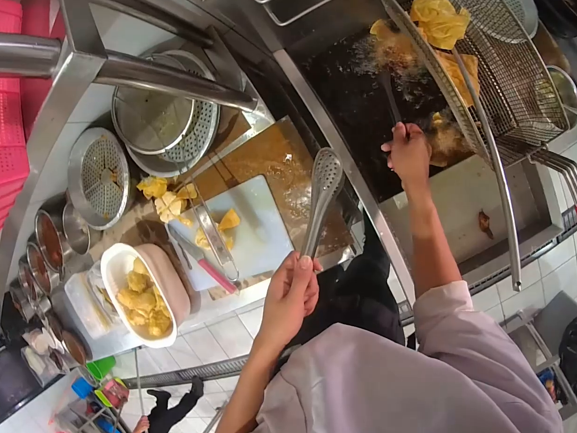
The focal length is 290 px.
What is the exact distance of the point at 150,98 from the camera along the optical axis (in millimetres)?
558

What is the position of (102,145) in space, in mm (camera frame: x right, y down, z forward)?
(-480, -190, 618)

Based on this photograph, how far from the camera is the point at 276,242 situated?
590 millimetres

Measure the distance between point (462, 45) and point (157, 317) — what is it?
2.976 ft

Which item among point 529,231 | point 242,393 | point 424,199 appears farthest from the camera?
point 529,231

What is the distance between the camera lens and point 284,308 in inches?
14.59

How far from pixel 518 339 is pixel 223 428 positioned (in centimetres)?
189.6

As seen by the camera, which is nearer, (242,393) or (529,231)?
(242,393)

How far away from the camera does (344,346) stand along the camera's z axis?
32.9 cm

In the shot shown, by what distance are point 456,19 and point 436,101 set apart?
24.5 centimetres

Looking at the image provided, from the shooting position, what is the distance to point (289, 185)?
564mm

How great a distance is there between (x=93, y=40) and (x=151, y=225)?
0.576 m

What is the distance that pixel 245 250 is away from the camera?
604 millimetres

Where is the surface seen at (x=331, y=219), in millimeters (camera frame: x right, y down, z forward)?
(83, 5, 552)

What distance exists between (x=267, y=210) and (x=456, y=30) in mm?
495

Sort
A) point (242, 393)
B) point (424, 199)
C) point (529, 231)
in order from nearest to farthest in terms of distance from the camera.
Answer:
point (242, 393)
point (424, 199)
point (529, 231)

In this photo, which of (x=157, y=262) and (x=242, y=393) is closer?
(x=242, y=393)

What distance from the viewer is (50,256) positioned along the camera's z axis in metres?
0.786

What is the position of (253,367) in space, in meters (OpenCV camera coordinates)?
(-0.048, 0.211, 0.362)

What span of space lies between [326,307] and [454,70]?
49.9 cm

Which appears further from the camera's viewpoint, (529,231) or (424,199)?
(529,231)

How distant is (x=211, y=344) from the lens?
5.979 feet

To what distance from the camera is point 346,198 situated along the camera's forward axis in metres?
0.891
